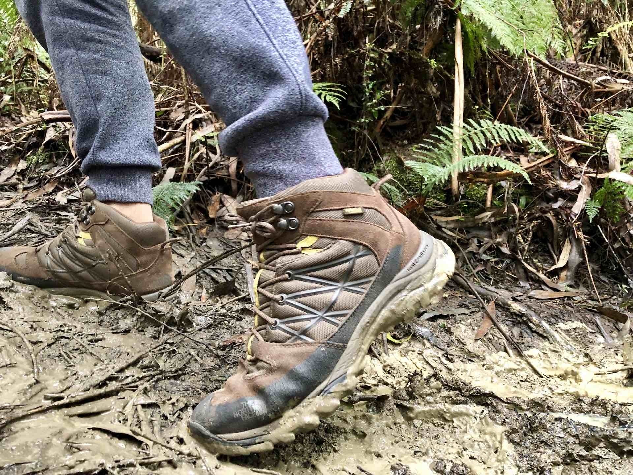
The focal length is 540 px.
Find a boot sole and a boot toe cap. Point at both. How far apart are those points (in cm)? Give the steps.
Boot sole: at (348, 363), depth ≈ 49.9 cm
Boot toe cap: at (228, 416), depth ≈ 48.0 cm
Gap in the image plane ≈ 11.5 cm
Depth gap = 49.9 - 48.0 = 1.9 cm
Straight-line distance = sqrt(gap in the image plane^2 + depth gap^2) = sqrt(11.5^2 + 1.9^2) = 11.7 cm
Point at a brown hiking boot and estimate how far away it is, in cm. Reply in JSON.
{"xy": [317, 308], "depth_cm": 51.0}
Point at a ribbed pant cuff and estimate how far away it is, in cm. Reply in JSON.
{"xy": [288, 155], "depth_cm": 48.6}
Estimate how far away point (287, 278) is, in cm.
51.7
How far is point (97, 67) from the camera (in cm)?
59.9
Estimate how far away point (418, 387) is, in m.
0.580
